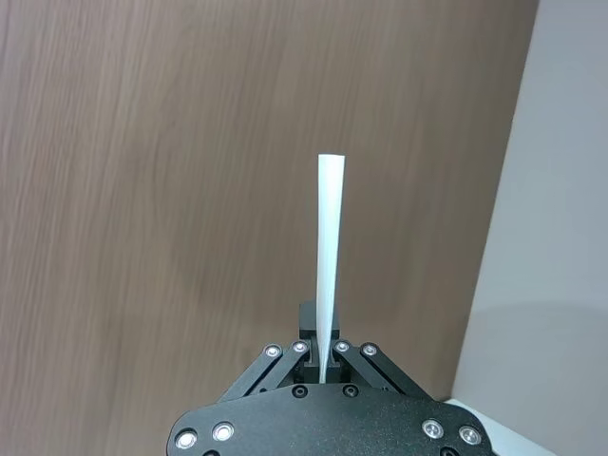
[request] Is pixel column 69, row 161 at a shallower depth than pixel column 554, row 72?
[reply] Yes.
[request] Is pixel column 583, row 50 farther from the camera than pixel column 440, row 409?
[reply] Yes.
[request] Estimate the camera's range to pixel column 77, row 225. Reply in plain English.
[reply] Measured from the camera, pixel column 77, row 225 is 283 millimeters away.
[request] depth from camera for pixel column 277, row 404
Reply in plain English.
[reply] The camera sees pixel column 277, row 404 at a depth of 119 millimeters.
[request] Judge whether pixel column 51, row 188 lies more than 600 millimeters away from the camera.
[reply] No.
[request] Judging from the image, how far is pixel column 69, row 161 from pixel column 440, row 409? Reply in plain English.
[reply] The straight-line distance between pixel column 69, row 161 and pixel column 440, row 409 is 285 millimeters.
